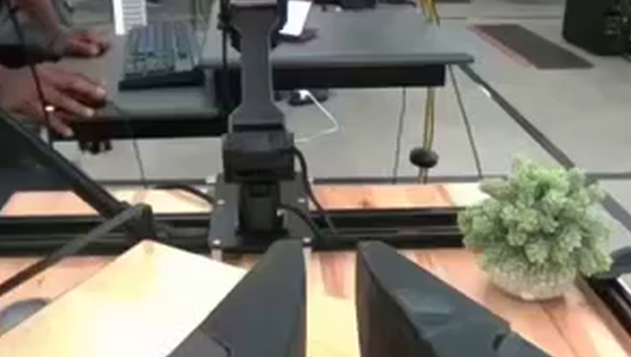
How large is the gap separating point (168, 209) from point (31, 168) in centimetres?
18.6

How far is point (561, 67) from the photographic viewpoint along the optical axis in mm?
4458

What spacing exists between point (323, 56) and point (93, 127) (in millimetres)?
379

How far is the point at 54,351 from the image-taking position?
0.437 m

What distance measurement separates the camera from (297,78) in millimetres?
1087

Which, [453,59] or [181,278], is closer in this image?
[181,278]

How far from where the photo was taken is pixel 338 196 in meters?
0.974

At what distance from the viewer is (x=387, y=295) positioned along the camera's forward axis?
8.9 centimetres

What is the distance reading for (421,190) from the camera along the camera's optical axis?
1.006 meters

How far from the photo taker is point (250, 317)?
0.255 feet

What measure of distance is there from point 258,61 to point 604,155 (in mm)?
2771

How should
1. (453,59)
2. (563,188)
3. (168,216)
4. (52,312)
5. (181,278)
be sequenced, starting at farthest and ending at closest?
(453,59) → (168,216) → (563,188) → (181,278) → (52,312)

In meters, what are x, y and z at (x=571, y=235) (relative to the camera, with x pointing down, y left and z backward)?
(0.054, -0.244, -0.690)

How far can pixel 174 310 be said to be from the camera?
1.587 feet

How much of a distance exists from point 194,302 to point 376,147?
2.401 m

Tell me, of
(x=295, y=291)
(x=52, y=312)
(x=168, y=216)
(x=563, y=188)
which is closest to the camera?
(x=295, y=291)

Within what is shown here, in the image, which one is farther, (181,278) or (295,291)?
(181,278)

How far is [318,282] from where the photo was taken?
78.6 centimetres

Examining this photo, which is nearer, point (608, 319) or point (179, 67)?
point (608, 319)

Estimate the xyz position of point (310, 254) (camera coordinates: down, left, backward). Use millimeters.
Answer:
(90, 9, -839)

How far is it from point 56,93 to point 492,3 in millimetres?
4807

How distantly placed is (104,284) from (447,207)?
52.8 cm

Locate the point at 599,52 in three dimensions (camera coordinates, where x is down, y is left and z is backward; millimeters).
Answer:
(-856, -1915, -4834)
